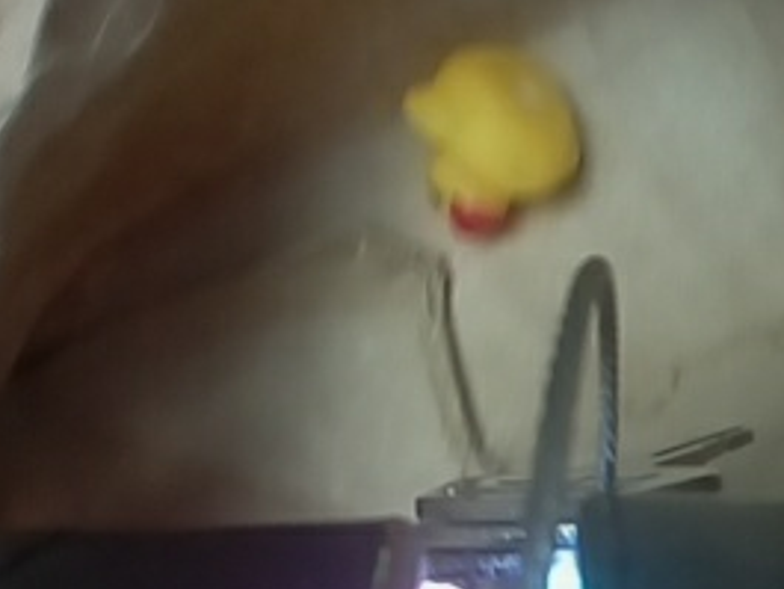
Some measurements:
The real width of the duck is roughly 31 mm.
